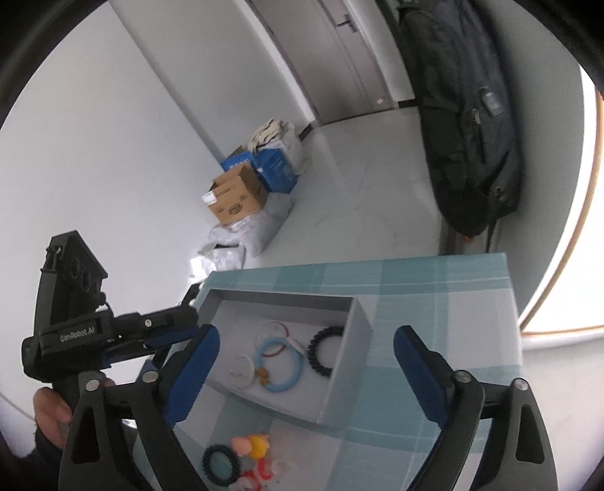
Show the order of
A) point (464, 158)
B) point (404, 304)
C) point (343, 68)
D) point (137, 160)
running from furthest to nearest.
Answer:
point (343, 68), point (137, 160), point (464, 158), point (404, 304)

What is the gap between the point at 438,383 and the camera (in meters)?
0.06

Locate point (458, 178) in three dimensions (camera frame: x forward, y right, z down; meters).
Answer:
(0.290, 0.234, -0.130)

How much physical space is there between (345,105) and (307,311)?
2.34 meters

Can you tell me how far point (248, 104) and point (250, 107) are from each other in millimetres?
35

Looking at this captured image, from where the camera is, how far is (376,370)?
7.01 inches

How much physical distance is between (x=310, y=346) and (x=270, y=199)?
1068mm

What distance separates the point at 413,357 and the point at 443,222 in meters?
0.81

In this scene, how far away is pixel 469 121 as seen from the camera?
201 mm

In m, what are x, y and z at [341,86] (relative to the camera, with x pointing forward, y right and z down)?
(1.740, 0.320, -1.670)

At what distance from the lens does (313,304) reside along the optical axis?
7.78 inches

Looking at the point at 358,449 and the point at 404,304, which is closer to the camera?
the point at 358,449

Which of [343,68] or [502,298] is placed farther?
[343,68]

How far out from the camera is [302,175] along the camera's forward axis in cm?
149.3

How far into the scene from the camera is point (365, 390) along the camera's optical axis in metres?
0.17

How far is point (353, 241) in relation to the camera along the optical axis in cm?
89.2

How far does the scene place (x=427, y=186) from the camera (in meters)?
0.91
